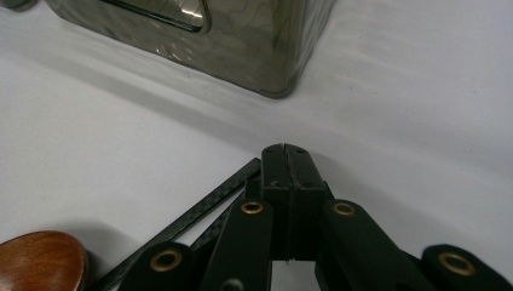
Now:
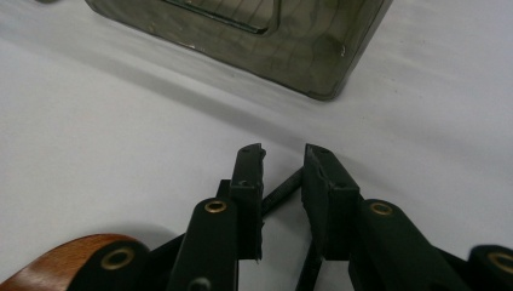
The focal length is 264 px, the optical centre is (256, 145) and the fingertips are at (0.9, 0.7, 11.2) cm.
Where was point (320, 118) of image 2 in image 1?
[271, 115]
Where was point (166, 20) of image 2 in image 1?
[120, 22]
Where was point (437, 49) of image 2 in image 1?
[396, 44]
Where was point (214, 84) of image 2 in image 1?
[170, 84]
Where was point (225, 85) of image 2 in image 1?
[181, 85]
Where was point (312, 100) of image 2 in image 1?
[264, 97]
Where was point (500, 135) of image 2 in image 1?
[457, 130]
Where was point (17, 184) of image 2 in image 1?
out of view
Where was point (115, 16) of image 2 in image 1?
[78, 21]
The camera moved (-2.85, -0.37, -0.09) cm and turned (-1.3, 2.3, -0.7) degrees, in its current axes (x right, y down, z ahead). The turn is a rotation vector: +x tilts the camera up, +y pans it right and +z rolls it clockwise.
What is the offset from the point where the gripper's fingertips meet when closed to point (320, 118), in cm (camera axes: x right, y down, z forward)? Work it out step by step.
Match in image 1: (271, 115)
Lens distortion: small
Corrected for the turn = (271, 115) rotated by (1.3, -2.3, 0.7) degrees = (261, 109)
Shift in x = 261 - 320 = -59 px
Pixels from centre = 261 - 256 = 5 px
Depth = (focal length * move right - pixels from centre * move ahead) / shift = (264 * (-2.85) - 5 * (-0.09)) / (-59) = (-752.4 - (-0.45)) / (-59) = -751.95 / (-59) = 12.7 cm
Right of the camera = (x - centre x) * depth / focal length = (320 - 256) * 12.7 / 264 = 3.1 cm
Down from the camera = (y - centre y) * depth / focal length = (118 - 145) * 12.7 / 264 = -1.3 cm
From the fingertips = (right, down, depth) - fingertips = (3.1, -1.3, 12.7) - (0.9, 0.7, 11.2) = (2.2, -2.0, 1.5) cm
If I closed now, would that point be between the fingertips? no
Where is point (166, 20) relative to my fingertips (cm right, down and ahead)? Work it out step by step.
Match in image 1: (120, 22)
Lens distortion: small
Corrected for the turn = (120, 22) rotated by (1.3, -2.3, 0.7) degrees = (106, 10)
Shift in x = 106 - 166 = -60 px
Pixels from centre = 106 - 256 = -150 px
Depth = (focal length * move right - pixels from centre * move ahead) / shift = (264 * (-2.85) - (-150) * (-0.09)) / (-60) = (-752.4 - 13.5) / (-60) = -765.9 / (-60) = 12.8 cm
Right of the camera = (x - centre x) * depth / focal length = (166 - 256) * 12.8 / 264 = -4.4 cm
Down from the camera = (y - centre y) * depth / focal length = (20 - 145) * 12.8 / 264 = -6.1 cm
From the fingertips = (right, down, depth) - fingertips = (-4.4, -6.1, 12.8) - (0.9, 0.7, 11.2) = (-5.3, -6.8, 1.6) cm
If I closed now, would that point be between the fingertips? no
